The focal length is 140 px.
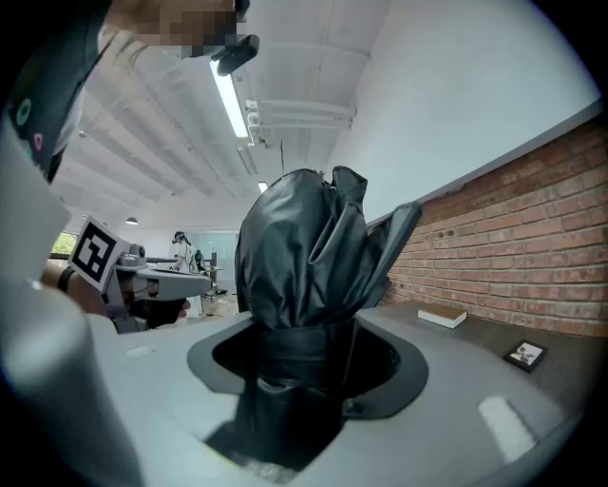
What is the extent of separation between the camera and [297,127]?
199.4cm

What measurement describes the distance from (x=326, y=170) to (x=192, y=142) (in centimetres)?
278.5

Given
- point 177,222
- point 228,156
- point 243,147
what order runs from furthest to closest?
point 177,222
point 228,156
point 243,147

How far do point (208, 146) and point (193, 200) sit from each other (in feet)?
8.414

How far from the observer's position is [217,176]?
324.4 centimetres

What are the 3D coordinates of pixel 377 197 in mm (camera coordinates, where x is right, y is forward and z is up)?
(627, 1132, 369)

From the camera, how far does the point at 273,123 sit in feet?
4.747

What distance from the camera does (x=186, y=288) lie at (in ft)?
0.527

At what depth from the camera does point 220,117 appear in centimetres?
160.6

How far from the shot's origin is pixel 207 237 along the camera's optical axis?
163.67 inches

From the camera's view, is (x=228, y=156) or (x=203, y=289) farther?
(x=228, y=156)

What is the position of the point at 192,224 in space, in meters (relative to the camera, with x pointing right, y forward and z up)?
(-3.619, 3.887, 0.515)

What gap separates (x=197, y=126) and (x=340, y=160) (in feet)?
8.041

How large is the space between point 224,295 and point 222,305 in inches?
35.18

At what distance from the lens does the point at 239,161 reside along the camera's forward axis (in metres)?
2.812

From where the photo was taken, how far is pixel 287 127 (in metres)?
1.983

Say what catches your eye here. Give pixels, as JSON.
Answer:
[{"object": "umbrella", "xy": [305, 256]}]

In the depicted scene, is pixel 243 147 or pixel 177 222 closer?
pixel 243 147
